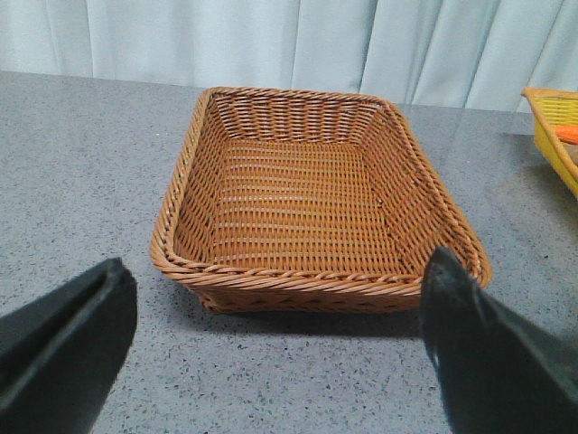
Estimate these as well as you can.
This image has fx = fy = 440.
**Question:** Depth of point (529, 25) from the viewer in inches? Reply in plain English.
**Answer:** The picture puts point (529, 25) at a depth of 27.3 in.

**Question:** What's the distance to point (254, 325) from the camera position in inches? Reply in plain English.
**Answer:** The picture puts point (254, 325) at a depth of 13.2 in.

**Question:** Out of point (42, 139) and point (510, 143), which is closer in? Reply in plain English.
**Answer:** Between point (510, 143) and point (42, 139), the nearer to the camera turns out to be point (42, 139).

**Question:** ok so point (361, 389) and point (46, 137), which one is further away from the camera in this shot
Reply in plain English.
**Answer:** Of point (361, 389) and point (46, 137), the one sitting further away is point (46, 137).

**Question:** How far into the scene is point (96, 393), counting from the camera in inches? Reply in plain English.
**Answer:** From the viewpoint of this photo, point (96, 393) is 3.4 in away.

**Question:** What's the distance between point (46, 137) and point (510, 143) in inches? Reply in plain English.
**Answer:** Taking depth into account, point (46, 137) and point (510, 143) are 24.9 in apart.

